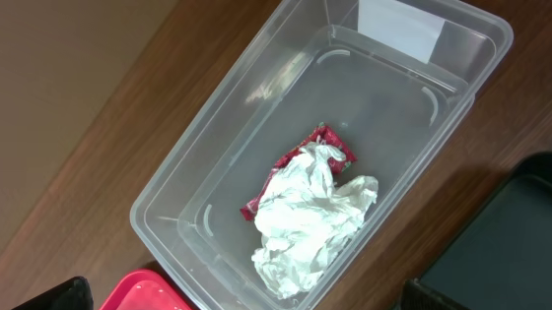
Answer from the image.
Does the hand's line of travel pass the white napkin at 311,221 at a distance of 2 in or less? nope
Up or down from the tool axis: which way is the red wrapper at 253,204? down
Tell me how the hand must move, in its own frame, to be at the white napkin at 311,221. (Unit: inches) right 2.5 in, down 3.9 in, forward 7.6 in
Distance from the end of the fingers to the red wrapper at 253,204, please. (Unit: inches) about 10.4 in
